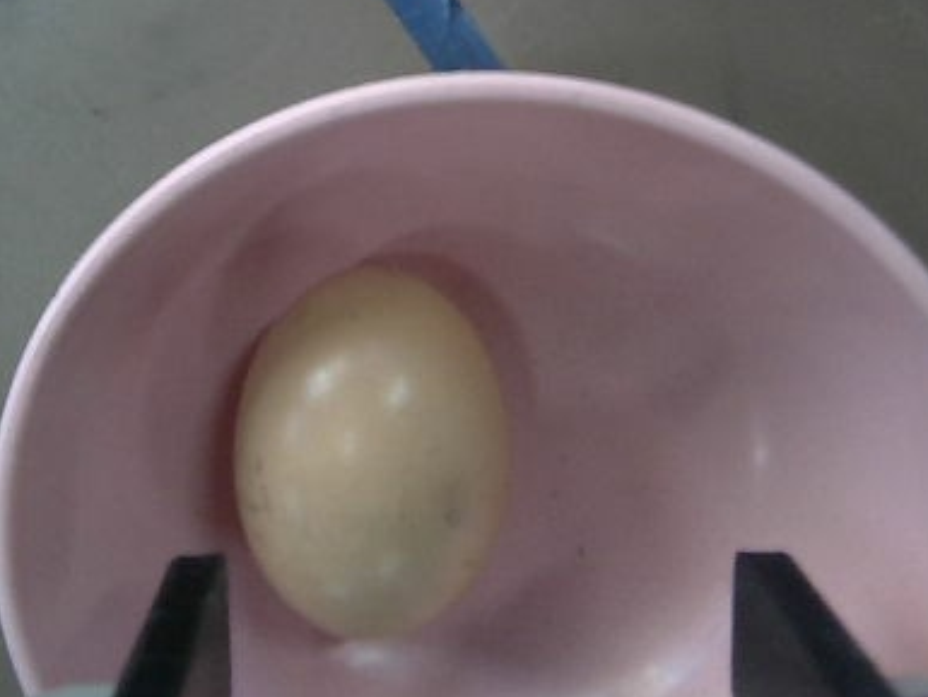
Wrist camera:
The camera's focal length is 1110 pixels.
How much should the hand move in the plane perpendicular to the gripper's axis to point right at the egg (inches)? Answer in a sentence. The move is 0.6 in to the left and 0.9 in up.
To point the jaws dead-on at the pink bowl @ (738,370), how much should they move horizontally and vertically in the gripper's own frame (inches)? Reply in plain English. 1.6 in to the right and 1.2 in up to line up with the pink bowl.
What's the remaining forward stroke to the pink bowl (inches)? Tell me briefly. Estimated 0.6 in.
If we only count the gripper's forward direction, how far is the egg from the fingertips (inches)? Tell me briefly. 0.3 in in the pointing direction.
